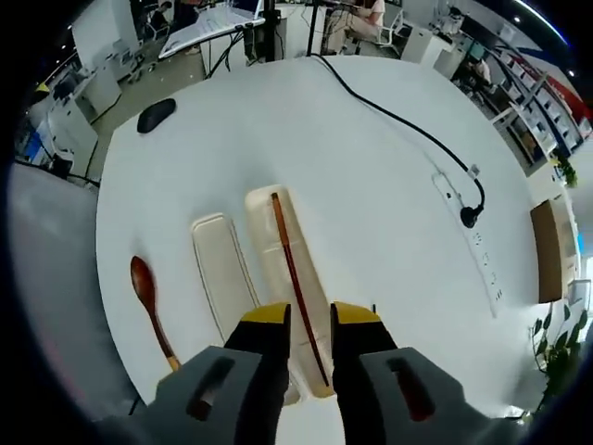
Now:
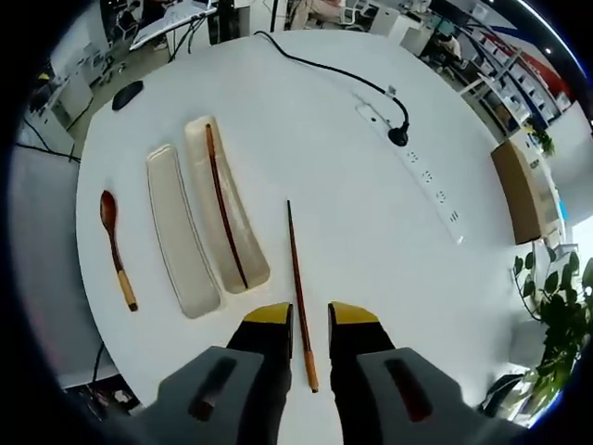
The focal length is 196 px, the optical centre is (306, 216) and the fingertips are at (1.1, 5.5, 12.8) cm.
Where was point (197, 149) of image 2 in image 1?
[264, 229]
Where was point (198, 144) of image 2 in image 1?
[265, 221]
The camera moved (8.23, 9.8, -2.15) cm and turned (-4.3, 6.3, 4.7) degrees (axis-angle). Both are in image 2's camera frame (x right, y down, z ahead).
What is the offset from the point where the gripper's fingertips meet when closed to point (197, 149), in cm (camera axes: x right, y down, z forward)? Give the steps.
Match in image 1: (264, 229)
Lens distortion: too large to triangulate
Estimated depth ≈ 23.1 cm
Right of the camera ≈ -15.2 cm
Down from the camera ≈ -9.2 cm
From the fingertips = (right, down, depth) - fingertips = (-15.2, -9.2, 23.1) - (1.1, 5.5, 12.8) = (-16.3, -14.7, 10.3) cm
Between the fingers? no
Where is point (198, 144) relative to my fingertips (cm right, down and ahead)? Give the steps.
Match in image 1: (265, 221)
Lens distortion: too large to triangulate
Estimated depth ≈ 23.3 cm
Right of the camera ≈ -15.3 cm
Down from the camera ≈ -10.1 cm
From the fingertips = (right, down, depth) - fingertips = (-15.3, -10.1, 23.3) - (1.1, 5.5, 12.8) = (-16.4, -15.6, 10.5) cm
Between the fingers? no
